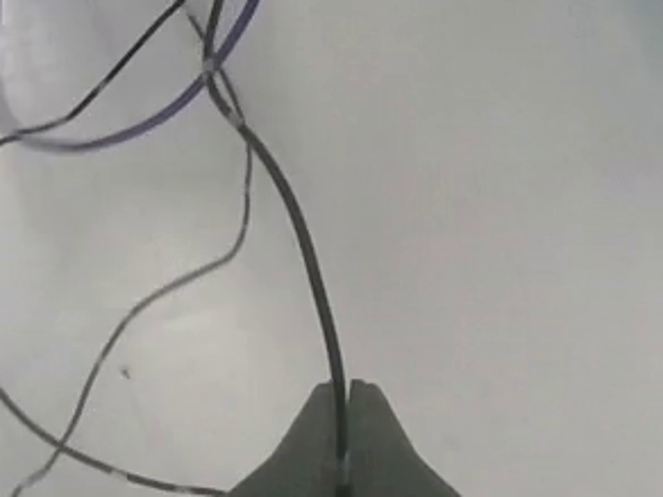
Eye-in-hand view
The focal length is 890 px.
Estimate the camera's range to the spot at column 175, row 414. Report lengths in cm. Approx. 29.1 cm
As seen in the photo, which lies farther from the camera: the spot at column 200, row 28 or the spot at column 443, row 316? The spot at column 443, row 316
Estimate depth: the spot at column 7, row 371. Report lengths in cm. Approx. 27.3 cm
